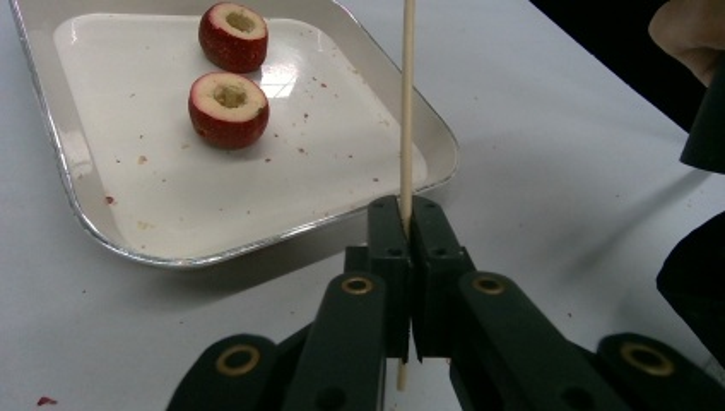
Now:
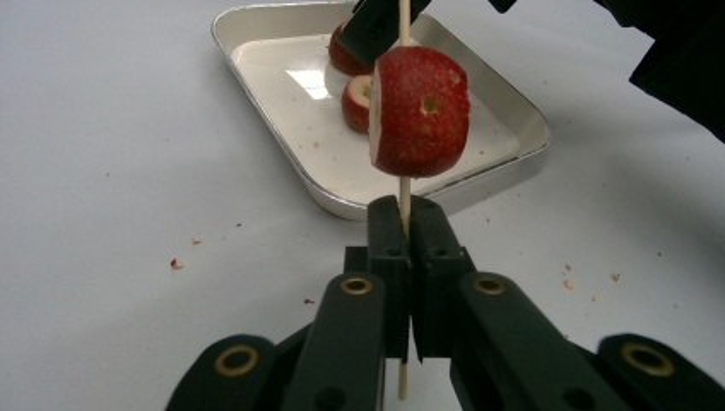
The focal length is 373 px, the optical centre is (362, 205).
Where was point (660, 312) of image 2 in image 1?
hidden
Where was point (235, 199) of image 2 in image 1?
out of view
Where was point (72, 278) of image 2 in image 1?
out of view
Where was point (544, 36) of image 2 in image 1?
[485, 46]
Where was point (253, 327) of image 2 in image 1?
out of view
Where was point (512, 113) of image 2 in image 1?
[423, 133]
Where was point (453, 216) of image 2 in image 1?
[319, 264]
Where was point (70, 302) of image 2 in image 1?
out of view
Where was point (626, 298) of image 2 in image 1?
hidden
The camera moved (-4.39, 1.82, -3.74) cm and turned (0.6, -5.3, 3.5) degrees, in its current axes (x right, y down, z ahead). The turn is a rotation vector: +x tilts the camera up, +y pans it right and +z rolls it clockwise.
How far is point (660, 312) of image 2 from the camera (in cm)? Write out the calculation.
Match in image 1: hidden, so can't triangulate
Depth by eye ≈ 16.7 cm
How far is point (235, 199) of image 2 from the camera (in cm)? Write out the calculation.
Match in image 1: out of view, so can't triangulate
Depth by eye ≈ 14.9 cm
